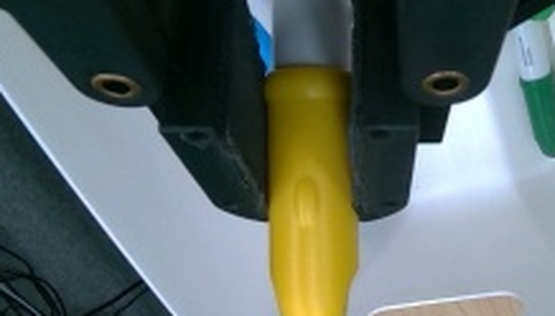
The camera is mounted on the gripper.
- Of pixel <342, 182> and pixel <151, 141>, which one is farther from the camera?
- Pixel <151, 141>.
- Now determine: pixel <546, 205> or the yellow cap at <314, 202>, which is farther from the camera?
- Pixel <546, 205>.
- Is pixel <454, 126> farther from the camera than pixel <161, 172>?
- Yes.
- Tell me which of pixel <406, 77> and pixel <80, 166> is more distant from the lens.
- Pixel <80, 166>.
